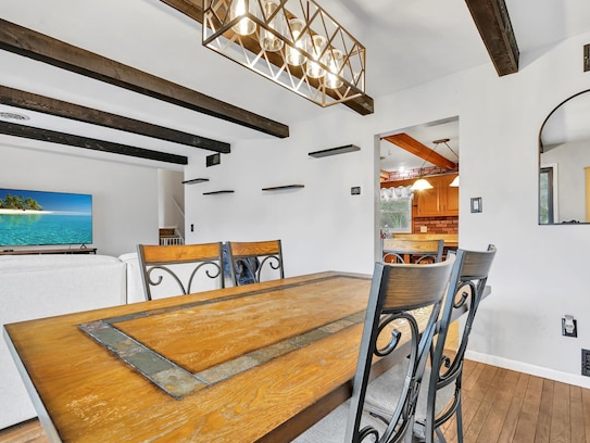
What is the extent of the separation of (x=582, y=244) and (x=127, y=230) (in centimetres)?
641

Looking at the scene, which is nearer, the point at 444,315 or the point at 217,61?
the point at 444,315

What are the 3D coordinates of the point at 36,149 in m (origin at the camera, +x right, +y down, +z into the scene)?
(-3.98, -1.10, 5.03)

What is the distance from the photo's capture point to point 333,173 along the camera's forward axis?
3.65 metres

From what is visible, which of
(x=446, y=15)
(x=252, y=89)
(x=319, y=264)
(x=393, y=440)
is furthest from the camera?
(x=319, y=264)

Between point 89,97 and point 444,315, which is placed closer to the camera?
point 444,315

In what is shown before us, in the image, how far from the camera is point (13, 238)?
4847 millimetres

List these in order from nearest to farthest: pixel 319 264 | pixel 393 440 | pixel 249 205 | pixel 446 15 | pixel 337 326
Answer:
1. pixel 393 440
2. pixel 337 326
3. pixel 446 15
4. pixel 319 264
5. pixel 249 205

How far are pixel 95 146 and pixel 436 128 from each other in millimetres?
4770

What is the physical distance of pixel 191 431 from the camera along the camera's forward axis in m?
0.49

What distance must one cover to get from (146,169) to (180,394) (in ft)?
21.3

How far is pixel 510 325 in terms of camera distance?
8.05 ft

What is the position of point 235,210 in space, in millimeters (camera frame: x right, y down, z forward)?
(-893, -164, 4840)

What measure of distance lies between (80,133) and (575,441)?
5638 millimetres

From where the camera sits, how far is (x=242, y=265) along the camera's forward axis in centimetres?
399

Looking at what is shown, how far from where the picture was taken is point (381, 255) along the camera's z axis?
3408mm

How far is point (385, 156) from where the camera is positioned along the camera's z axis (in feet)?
19.6

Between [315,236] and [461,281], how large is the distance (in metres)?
2.78

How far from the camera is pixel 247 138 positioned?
4640 millimetres

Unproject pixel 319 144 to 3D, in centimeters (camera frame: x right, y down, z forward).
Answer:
(29, -89, 380)

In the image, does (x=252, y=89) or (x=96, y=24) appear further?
(x=252, y=89)

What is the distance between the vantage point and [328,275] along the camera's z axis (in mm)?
2131

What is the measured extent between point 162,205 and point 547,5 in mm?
8162
